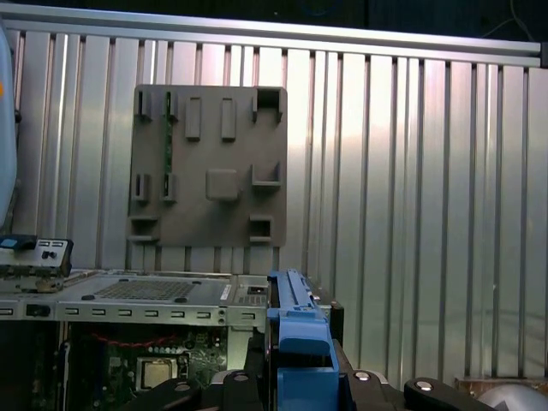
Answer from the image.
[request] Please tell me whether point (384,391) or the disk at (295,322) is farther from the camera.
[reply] disk at (295,322)
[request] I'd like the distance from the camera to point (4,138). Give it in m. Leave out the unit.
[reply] 0.405
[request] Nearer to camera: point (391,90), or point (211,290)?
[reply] point (211,290)
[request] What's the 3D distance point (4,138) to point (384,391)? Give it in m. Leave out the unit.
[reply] 0.492
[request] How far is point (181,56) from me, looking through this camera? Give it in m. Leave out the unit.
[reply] 0.464
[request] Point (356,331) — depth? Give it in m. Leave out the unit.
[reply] 0.468
